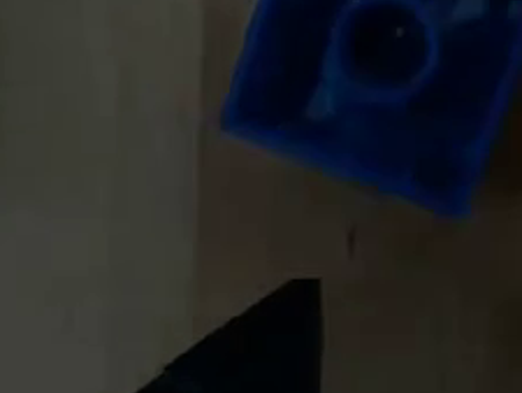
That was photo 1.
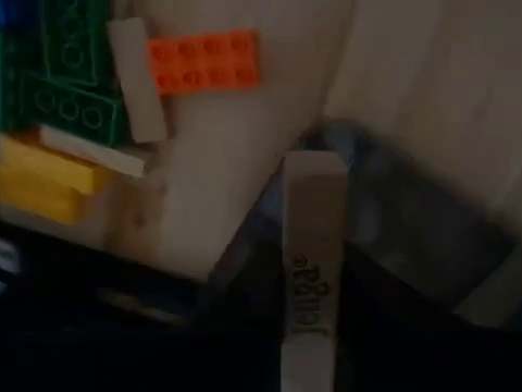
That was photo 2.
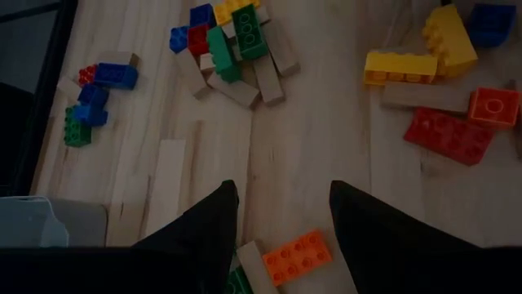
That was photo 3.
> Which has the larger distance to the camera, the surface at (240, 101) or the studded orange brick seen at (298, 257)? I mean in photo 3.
surface at (240, 101)
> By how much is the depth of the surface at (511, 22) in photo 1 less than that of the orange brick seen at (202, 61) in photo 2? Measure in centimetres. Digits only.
13.4
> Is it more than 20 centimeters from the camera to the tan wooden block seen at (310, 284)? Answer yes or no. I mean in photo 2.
No
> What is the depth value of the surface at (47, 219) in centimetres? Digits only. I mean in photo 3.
40.2
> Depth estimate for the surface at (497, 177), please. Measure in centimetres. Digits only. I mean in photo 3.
24.1
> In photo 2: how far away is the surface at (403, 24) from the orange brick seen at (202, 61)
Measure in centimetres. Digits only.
12.3
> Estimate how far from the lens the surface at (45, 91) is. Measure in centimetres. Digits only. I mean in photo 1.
12.2
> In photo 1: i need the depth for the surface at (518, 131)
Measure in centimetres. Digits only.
9.9
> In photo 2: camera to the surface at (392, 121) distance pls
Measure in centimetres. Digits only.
22.9
